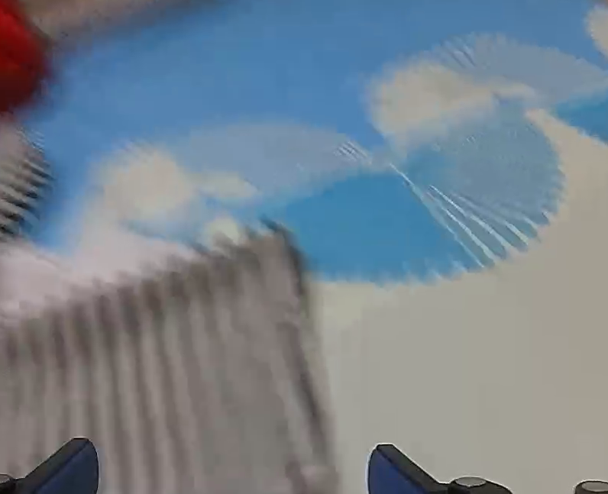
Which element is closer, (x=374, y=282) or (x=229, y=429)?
(x=229, y=429)

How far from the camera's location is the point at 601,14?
2.076 feet

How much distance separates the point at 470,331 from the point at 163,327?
0.17m

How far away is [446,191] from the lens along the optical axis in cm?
39.6

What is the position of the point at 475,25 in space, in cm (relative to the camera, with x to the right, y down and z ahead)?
(21.5, -27.7, 65.2)

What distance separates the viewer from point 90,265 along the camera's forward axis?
1.226ft

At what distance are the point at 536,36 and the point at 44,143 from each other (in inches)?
23.54

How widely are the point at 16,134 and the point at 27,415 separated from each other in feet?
1.23

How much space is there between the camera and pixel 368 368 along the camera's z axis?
0.951 feet

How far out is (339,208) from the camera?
1.324 ft

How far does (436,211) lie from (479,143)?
0.323 feet

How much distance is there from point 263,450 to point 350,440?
0.141 feet

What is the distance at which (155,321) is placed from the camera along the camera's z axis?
1.045 feet

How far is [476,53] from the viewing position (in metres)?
0.58

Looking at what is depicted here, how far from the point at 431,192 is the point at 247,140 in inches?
7.47

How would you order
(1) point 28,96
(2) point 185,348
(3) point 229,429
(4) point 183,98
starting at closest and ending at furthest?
(3) point 229,429 → (2) point 185,348 → (4) point 183,98 → (1) point 28,96

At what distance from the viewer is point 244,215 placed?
41.8cm

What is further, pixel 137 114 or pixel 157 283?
pixel 137 114

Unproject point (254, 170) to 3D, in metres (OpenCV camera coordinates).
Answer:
(-0.040, -0.063, 0.467)

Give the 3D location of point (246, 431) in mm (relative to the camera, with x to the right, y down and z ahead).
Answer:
(-26, 84, 252)

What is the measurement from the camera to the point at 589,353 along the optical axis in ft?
0.88

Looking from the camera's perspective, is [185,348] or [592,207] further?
[592,207]

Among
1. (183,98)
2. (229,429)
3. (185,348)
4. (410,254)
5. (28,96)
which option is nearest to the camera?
(229,429)
